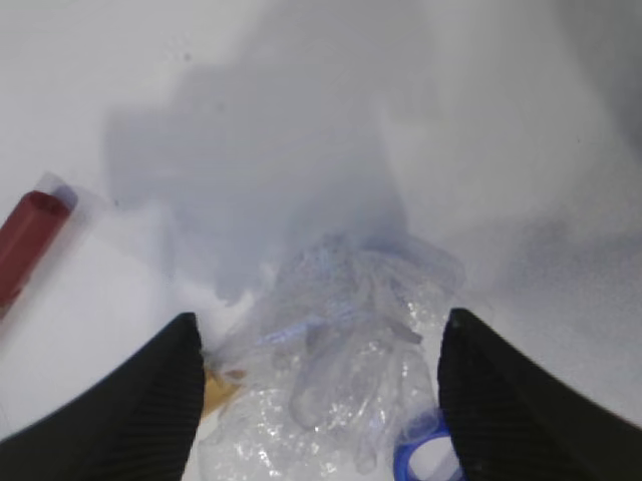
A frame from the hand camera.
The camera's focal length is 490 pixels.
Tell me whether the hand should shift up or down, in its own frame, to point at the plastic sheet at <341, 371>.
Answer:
down
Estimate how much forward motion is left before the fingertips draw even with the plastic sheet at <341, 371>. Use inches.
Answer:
~0.7in
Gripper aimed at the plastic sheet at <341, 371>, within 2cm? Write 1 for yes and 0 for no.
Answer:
0
